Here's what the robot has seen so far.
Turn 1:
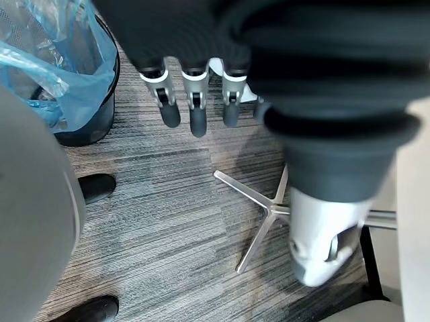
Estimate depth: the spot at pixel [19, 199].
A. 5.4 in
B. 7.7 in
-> A. 5.4 in
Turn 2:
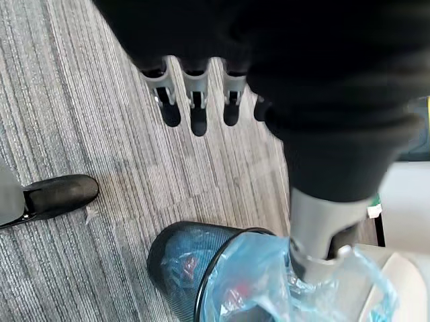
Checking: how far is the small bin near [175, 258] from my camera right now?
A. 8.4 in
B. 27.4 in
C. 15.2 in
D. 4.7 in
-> C. 15.2 in
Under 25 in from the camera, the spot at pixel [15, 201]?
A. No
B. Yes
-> B. Yes
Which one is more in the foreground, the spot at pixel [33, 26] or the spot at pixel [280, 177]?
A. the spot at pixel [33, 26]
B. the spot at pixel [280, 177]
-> A. the spot at pixel [33, 26]
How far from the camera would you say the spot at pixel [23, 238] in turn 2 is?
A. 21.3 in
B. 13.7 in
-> B. 13.7 in
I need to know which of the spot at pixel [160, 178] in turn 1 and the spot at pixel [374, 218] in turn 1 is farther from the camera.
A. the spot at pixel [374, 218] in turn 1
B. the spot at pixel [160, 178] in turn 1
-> B. the spot at pixel [160, 178] in turn 1
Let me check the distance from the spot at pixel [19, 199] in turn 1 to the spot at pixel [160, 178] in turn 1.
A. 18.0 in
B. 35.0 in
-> A. 18.0 in
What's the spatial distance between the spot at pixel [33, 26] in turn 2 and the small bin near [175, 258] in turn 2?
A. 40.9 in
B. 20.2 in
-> B. 20.2 in
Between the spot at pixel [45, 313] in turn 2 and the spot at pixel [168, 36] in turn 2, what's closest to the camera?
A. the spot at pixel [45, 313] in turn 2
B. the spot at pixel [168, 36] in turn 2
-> B. the spot at pixel [168, 36] in turn 2
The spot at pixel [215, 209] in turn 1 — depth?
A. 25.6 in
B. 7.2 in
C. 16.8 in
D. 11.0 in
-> A. 25.6 in
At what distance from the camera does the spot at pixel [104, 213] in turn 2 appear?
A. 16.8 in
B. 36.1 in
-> A. 16.8 in
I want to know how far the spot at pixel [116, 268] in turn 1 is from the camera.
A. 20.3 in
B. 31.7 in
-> A. 20.3 in
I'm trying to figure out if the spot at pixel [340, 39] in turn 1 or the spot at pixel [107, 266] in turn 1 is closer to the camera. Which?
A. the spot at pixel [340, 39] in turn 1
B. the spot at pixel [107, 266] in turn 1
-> A. the spot at pixel [340, 39] in turn 1
